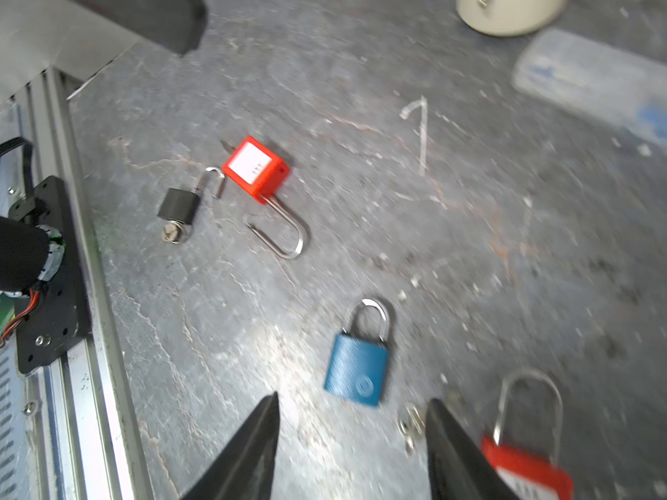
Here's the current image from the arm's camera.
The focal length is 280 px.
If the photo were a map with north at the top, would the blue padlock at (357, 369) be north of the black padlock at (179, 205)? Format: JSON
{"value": "no"}

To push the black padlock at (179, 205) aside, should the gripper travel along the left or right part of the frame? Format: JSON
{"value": "left"}

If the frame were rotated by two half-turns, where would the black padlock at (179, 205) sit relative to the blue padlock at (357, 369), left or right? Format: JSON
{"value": "left"}

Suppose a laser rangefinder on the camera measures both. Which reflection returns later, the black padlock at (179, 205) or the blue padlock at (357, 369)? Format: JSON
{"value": "the black padlock"}

